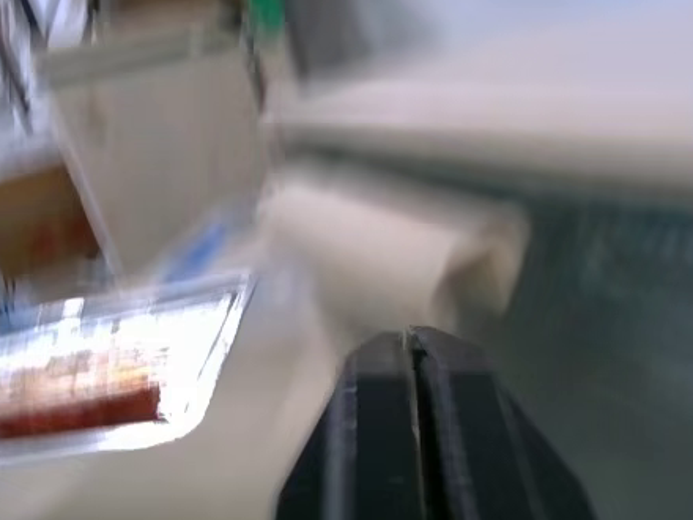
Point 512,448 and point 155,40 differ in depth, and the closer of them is point 512,448.
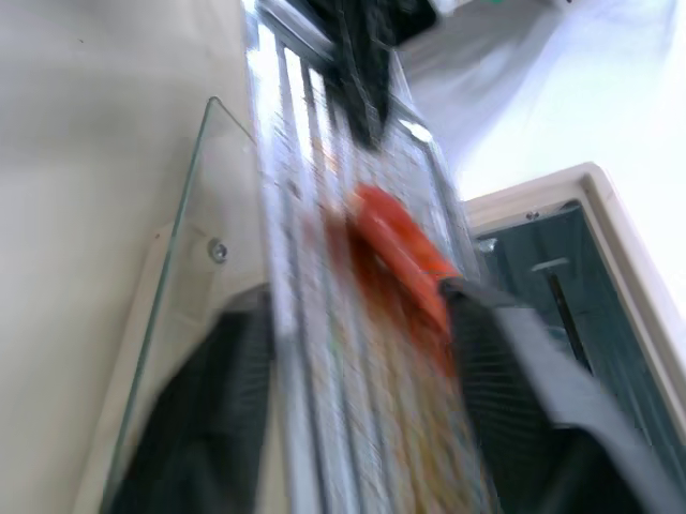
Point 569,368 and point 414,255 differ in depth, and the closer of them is point 569,368.
